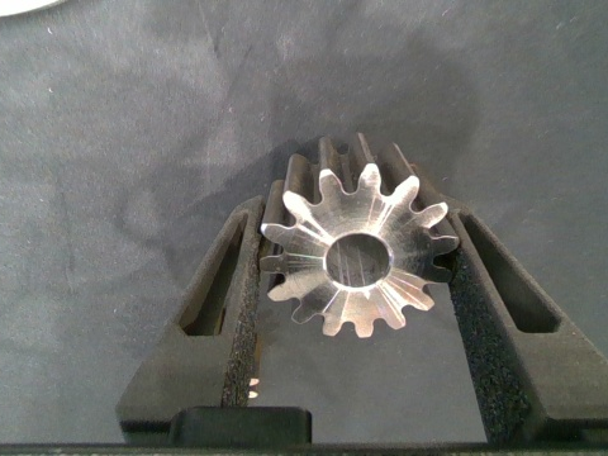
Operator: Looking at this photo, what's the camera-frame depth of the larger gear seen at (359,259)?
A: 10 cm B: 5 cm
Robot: A
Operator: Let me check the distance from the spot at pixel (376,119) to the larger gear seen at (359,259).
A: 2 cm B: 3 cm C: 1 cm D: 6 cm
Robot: D
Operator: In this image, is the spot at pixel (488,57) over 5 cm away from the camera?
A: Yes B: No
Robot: A
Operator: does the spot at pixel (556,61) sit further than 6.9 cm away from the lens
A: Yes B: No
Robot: A
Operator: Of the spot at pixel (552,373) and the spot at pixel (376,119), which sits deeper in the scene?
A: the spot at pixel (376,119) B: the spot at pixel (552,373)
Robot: A
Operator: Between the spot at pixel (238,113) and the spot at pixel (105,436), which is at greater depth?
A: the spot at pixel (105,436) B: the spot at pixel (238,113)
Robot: A
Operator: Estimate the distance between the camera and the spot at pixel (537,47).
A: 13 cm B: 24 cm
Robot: A
